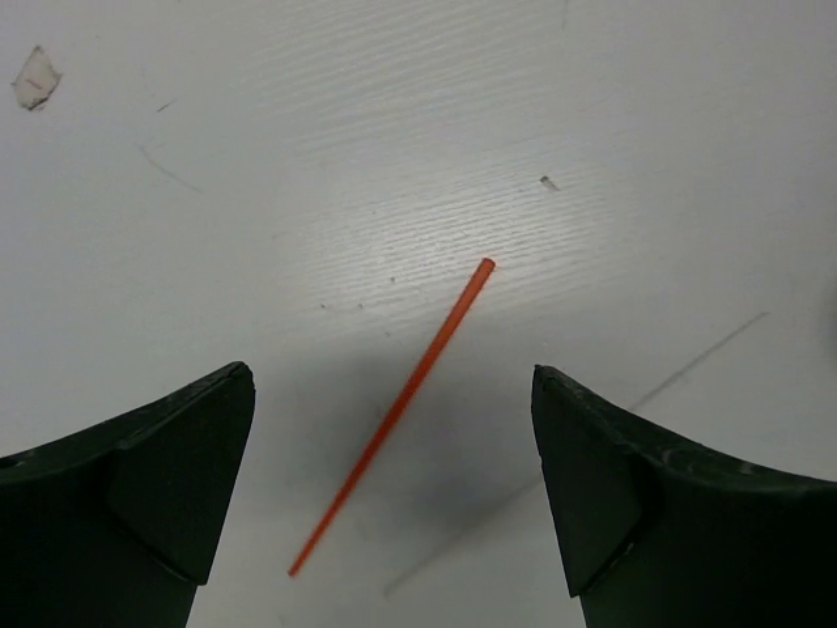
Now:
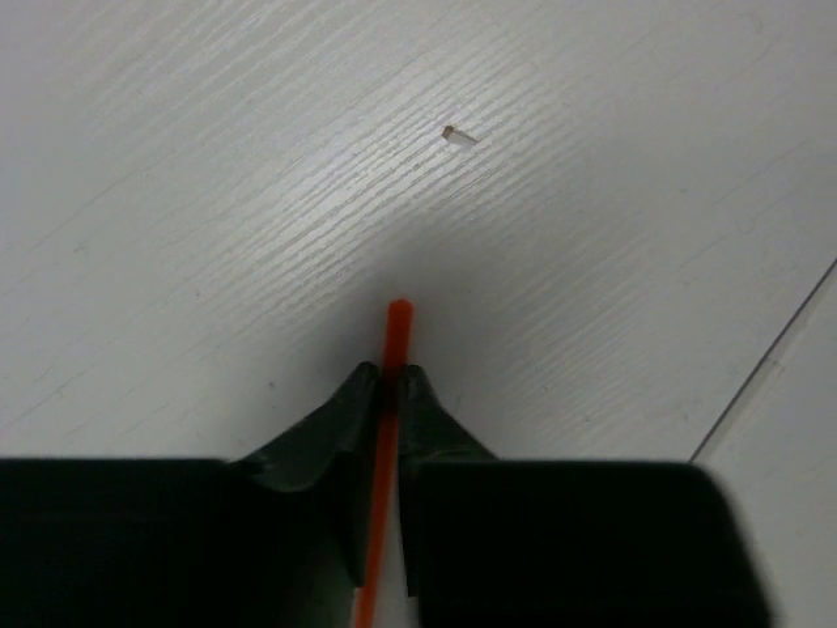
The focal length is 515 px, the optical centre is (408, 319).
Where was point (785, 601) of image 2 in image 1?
hidden
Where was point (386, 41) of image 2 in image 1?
[529, 122]
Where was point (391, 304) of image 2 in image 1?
[483, 260]
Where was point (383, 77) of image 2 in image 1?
[521, 139]
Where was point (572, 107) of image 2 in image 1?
[615, 191]
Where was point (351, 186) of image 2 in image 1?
[482, 188]
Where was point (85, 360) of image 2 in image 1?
[298, 226]
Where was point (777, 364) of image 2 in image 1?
[686, 378]
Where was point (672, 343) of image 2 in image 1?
[629, 342]
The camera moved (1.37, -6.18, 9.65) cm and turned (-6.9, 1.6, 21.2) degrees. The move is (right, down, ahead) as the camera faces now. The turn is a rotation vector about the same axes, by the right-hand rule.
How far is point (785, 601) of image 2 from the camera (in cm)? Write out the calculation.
Same point in image 1: hidden, so can't triangulate
Depth ≈ 16.0 cm
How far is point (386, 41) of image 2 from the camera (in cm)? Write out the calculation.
Same point in image 1: (529, 122)
Lens distortion: small
Corrected for the turn = (529, 122) rotated by (6.9, -1.6, -21.2) degrees = (426, 19)
Disparity in x = 426 - 386 = 40 px
Pixels from centre = 426 - 408 = 18 px
Depth = (focal length * move right - pixels from centre * move ahead) / disparity = (515 * 1.37 - 18 * 9.65) / 40 = (705.55 - 173.7) / 40 = 531.85 / 40 = 13.3 cm
